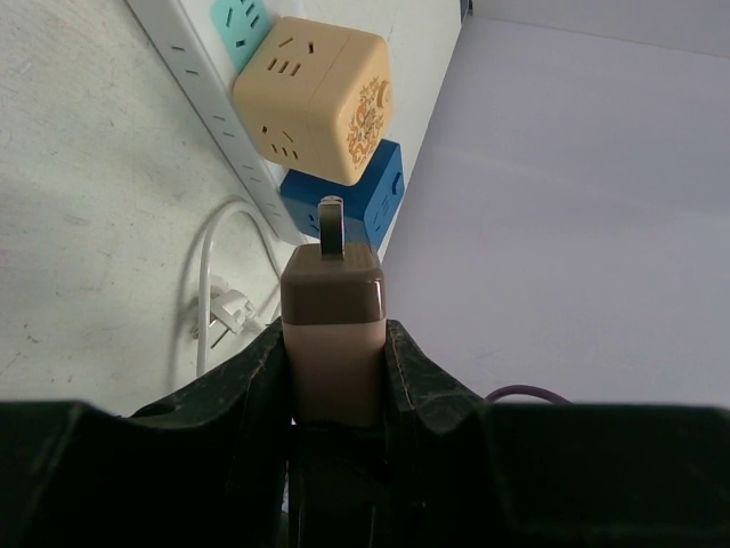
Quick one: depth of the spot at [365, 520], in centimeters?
~12.4 centimeters
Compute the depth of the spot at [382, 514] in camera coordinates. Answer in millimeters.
~124 millimeters
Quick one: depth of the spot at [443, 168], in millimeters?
~743 millimeters
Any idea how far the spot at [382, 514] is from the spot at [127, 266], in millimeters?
~174 millimeters
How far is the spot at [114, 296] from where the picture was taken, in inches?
~8.8 inches
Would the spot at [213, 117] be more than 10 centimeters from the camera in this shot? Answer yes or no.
yes
